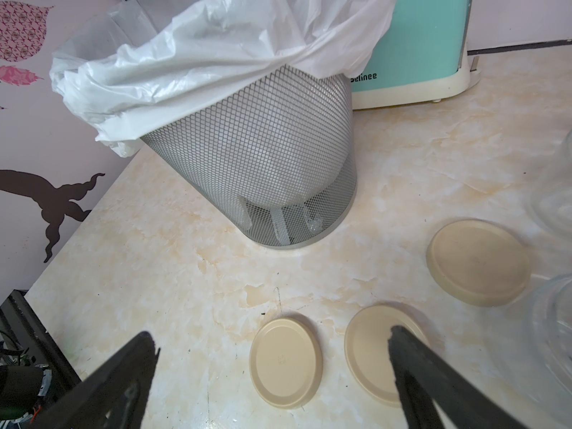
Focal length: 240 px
Operator: If this image were rotated a full 360 degrees, on which side of the round beige lid at x=286, y=367 would the white bin liner at x=157, y=58 be, right or left?
Robot: left
Operator: Were the wrist camera rolled upside down about its lens axis, would the white bin liner at x=157, y=58 show up to the right or left of the round beige lid at x=286, y=367?
Robot: right
Operator: With pixel rows counted downward from the top edge, which has the smaller row number, the white bin liner at x=157, y=58 or the round beige lid at x=286, y=367?
Robot: the white bin liner
Operator: If a photographer sorted just the white bin liner at x=157, y=58 and the round beige lid at x=286, y=367 into near and far layers, would the white bin liner at x=157, y=58 go in the foreground or the background?
Robot: the foreground
Operator: When handing tools across in bottom-to-top image order, which of the round beige lid at x=286, y=367 or the white bin liner at x=157, y=58 passes over last?
Robot: the white bin liner
